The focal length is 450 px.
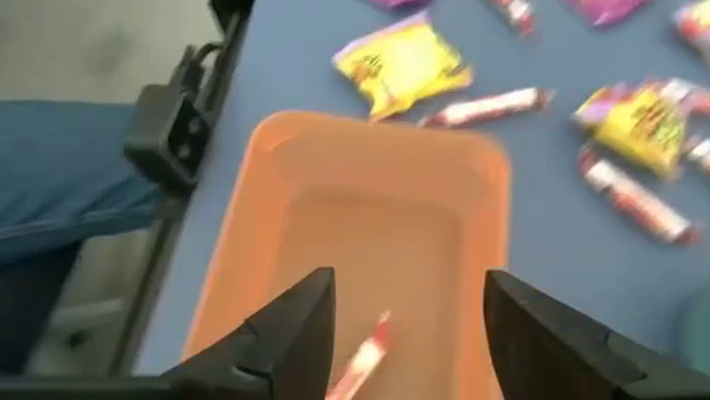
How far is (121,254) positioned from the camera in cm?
111.2

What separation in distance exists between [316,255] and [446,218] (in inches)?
3.16

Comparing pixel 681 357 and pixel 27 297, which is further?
pixel 27 297

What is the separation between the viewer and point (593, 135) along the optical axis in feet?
0.958

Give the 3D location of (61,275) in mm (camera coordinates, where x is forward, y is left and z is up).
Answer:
(609, 389, -100)

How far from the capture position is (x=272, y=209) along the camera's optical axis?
26.0 cm

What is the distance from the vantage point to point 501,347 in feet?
0.302

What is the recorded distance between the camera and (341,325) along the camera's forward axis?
24.5cm

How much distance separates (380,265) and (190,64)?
6.83 inches

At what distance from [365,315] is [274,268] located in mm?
59

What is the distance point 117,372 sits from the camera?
0.799 ft

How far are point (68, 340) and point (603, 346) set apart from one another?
116.3 centimetres

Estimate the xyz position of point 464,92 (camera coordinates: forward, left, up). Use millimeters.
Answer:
(313, -77, 75)

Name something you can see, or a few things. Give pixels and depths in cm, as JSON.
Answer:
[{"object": "orange bin", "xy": [383, 219], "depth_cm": 27.3}]

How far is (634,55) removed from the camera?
32.2 cm

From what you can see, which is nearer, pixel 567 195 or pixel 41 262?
pixel 567 195

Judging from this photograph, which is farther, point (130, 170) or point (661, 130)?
point (130, 170)

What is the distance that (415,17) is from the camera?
1.070ft
